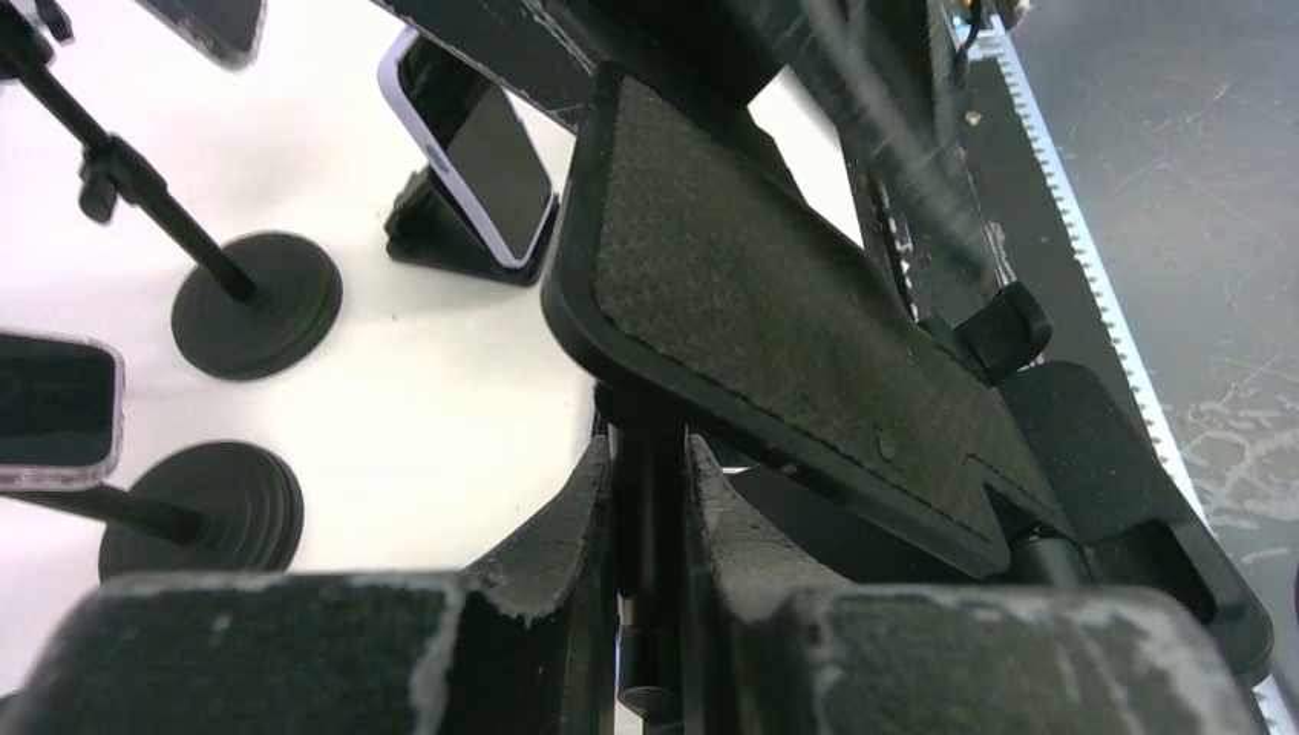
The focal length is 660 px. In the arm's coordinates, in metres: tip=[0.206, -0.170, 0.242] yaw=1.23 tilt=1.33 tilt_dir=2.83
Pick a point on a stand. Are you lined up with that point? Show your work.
Stand: at (259, 299)
Going straight down, the gripper lands at: (651, 452)
Error right in the image ≈ -0.291 m
Error up in the image ≈ 0.187 m
Image right, in the arm's axes = (cos(yaw), sin(yaw)) = (cos(1.23), sin(1.23)) = (0.334, 0.942)
Image up, in the arm's axes = (-sin(yaw), cos(yaw)) = (-0.942, 0.334)
Move = error right * image right + error up * image up = -0.291 * (0.334, 0.942) + 0.187 * (-0.942, 0.334) = (-0.273, -0.212) m
New position = tip + move = (0.206, -0.170) + (-0.273, -0.212) = (-0.067, -0.382) m
Length of the move = sqrt((-0.273)^2 + (-0.212)^2) = 0.346 m
Lined up (within 0.02 m)? 0.346 >= 0.02, so no
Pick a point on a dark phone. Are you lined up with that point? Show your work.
Dark phone: at (60, 383)
Going straight down, the gripper lands at: (651, 452)
Error right in the image ≈ -0.250 m
Error up in the image ≈ 0.063 m
Image right, in the arm's axes = (cos(yaw), sin(yaw)) = (cos(1.23), sin(1.23)) = (0.334, 0.942)
Image up, in the arm's axes = (-sin(yaw), cos(yaw)) = (-0.942, 0.334)
Move = error right * image right + error up * image up = -0.250 * (0.334, 0.942) + 0.063 * (-0.942, 0.334) = (-0.143, -0.214) m
New position = tip + move = (0.206, -0.170) + (-0.143, -0.214) = (0.063, -0.384) m
Length of the move = sqrt((-0.143)^2 + (-0.214)^2) = 0.257 m
Lined up (within 0.02 m)? 0.257 >= 0.02, so no
